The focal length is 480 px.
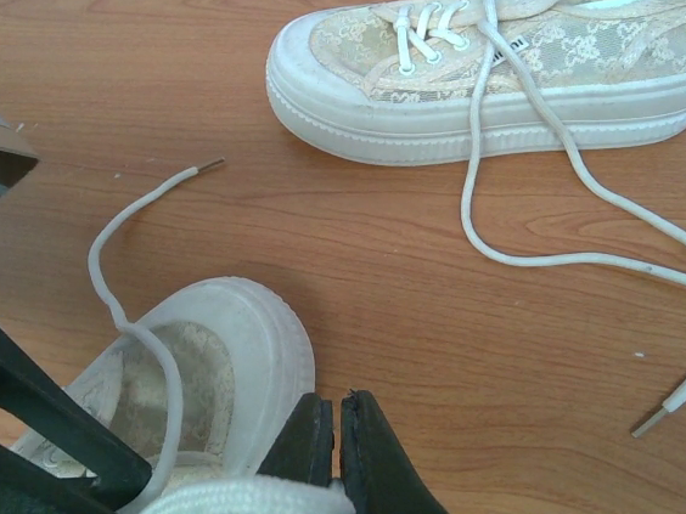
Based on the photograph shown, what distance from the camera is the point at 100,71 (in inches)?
14.35

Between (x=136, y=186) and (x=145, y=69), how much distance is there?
11.2 centimetres

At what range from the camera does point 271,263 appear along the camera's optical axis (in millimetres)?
270

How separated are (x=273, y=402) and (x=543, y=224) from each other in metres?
0.170

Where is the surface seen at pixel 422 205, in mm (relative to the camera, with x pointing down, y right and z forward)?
(-29, 45, 274)

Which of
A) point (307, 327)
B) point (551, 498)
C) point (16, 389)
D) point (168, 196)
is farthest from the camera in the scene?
point (168, 196)

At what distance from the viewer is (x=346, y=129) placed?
26.8 cm

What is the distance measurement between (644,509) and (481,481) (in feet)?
0.210

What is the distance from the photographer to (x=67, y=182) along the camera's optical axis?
316 millimetres

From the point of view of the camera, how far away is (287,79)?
269mm

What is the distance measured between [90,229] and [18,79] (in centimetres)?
18.0

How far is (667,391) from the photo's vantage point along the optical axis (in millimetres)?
216

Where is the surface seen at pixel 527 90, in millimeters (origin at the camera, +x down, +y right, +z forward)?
(-84, 93, 240)

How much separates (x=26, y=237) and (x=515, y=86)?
30.7cm

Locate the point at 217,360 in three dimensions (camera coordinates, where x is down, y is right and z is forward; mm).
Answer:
(43, -52, 197)

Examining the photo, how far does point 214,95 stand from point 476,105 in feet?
0.617

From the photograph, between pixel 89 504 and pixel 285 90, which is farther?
pixel 285 90

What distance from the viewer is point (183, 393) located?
207 mm

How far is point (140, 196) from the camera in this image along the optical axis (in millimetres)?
303

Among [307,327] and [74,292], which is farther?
[74,292]

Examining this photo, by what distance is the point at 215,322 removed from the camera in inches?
7.92

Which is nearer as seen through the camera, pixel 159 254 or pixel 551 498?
pixel 551 498

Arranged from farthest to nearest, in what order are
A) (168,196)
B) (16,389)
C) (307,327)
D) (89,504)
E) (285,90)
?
1. (168,196)
2. (285,90)
3. (307,327)
4. (16,389)
5. (89,504)
